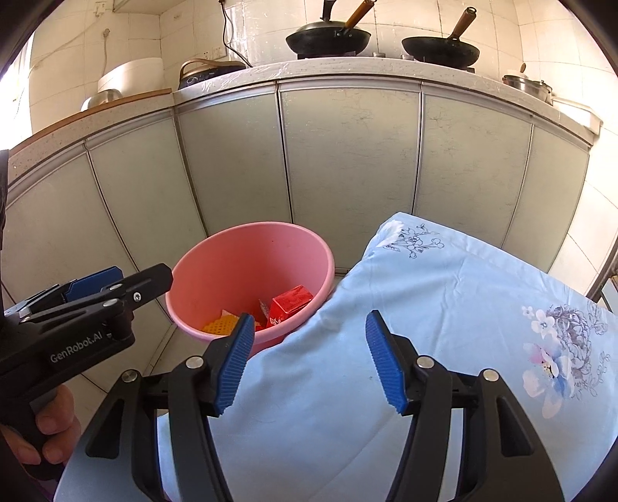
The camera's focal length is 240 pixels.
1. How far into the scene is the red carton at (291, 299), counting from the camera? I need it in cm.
24.1 centimeters or so.
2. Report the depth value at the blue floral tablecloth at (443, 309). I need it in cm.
Around 22.9 centimeters.
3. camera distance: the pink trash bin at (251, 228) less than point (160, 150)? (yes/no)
Yes
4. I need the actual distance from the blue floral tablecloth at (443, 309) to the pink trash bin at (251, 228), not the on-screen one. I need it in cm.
That's roughly 30.2 centimeters.
